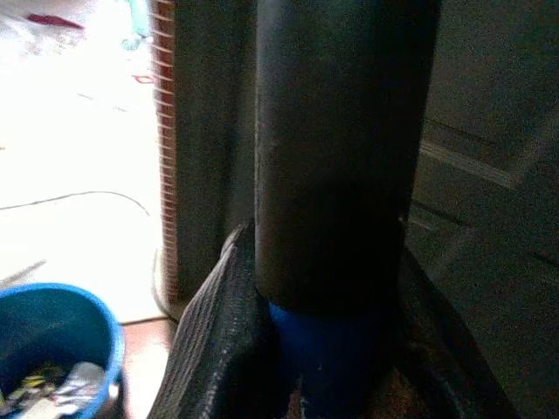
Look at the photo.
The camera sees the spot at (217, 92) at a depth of 49.9 cm.
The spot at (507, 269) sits 49.6 cm from the camera.
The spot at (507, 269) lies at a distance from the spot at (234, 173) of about 43.2 cm.
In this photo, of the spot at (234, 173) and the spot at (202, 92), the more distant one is the spot at (234, 173).
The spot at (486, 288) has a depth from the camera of 52.9 cm.
